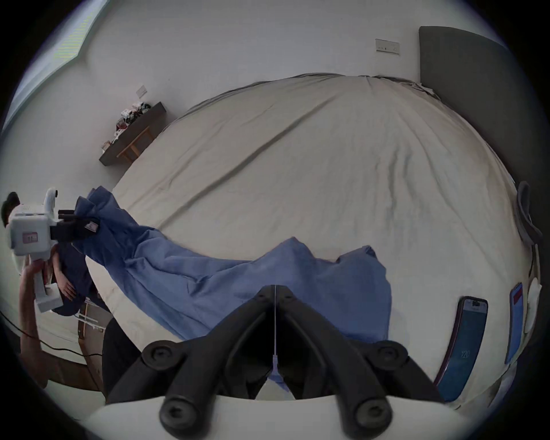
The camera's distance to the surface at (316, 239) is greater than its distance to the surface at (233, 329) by 0.155 metres.
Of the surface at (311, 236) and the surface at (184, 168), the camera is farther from the surface at (184, 168).
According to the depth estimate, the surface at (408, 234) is 0.180 metres from the camera.
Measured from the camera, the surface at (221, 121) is 0.574 metres away.
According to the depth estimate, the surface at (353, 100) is 0.431 metres from the camera.
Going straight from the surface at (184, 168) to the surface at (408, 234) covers 0.546 metres.
